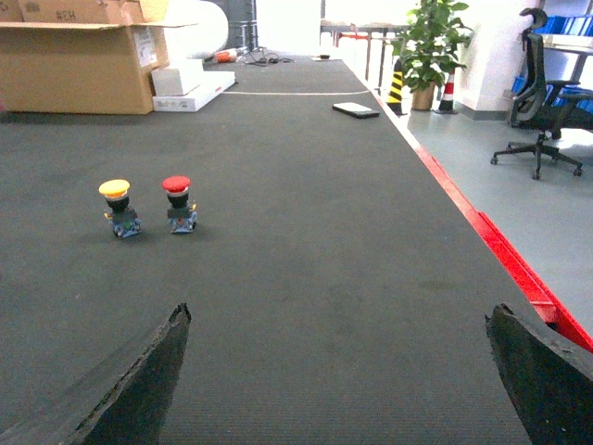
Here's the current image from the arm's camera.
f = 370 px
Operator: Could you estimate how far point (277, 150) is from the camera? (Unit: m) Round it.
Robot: ~0.89 meters
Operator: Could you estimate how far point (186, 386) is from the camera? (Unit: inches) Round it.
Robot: ~13 inches
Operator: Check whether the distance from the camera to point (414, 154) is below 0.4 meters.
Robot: no
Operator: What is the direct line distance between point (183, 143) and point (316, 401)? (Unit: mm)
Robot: ~770 millimeters
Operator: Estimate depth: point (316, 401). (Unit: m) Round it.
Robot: ~0.33 meters
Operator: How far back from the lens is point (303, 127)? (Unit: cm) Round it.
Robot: ~105 centimeters
